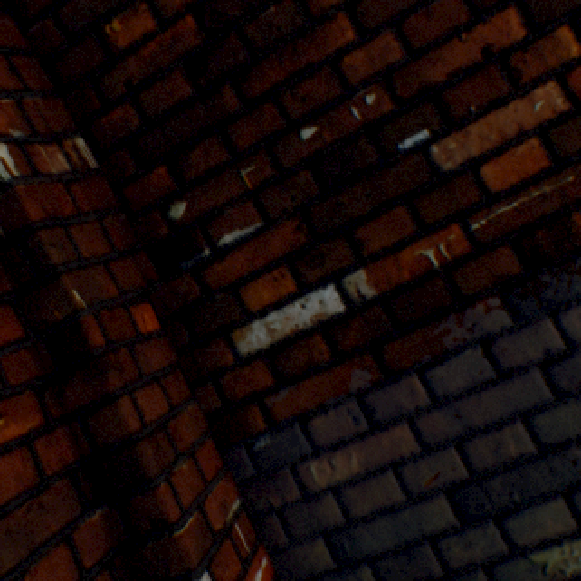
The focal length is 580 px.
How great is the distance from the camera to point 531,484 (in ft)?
4.66

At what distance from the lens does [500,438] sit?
142cm

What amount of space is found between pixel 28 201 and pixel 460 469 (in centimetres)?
114

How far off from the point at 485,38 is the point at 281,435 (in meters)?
1.05

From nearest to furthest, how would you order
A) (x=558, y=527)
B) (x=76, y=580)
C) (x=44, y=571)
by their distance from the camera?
(x=44, y=571) < (x=76, y=580) < (x=558, y=527)

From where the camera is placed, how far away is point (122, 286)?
4.29ft

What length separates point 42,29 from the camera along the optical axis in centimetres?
137

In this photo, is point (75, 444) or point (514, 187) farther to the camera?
point (514, 187)

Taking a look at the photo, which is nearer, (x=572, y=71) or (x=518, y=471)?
(x=572, y=71)

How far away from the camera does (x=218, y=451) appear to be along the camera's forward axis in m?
1.47

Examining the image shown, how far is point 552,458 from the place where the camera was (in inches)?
55.5

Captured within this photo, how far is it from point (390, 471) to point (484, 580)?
1.02 feet

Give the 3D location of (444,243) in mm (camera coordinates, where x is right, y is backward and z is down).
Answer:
(344, -1400, -114)

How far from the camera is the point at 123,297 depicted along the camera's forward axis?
1.30 metres

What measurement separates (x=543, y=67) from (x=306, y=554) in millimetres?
1273

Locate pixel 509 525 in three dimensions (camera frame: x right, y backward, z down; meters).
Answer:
(0.48, -1.43, 0.53)

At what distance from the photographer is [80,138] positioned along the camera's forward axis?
1.43m

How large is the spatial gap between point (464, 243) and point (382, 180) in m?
0.23

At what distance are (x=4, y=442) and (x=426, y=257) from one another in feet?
3.24

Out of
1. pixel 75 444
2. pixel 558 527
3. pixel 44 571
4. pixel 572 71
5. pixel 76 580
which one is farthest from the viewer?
pixel 558 527

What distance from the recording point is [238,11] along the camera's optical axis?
53.4 inches

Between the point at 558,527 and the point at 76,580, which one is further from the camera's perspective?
the point at 558,527

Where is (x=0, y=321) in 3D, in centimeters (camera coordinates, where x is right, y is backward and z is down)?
(-57, -107, 6)
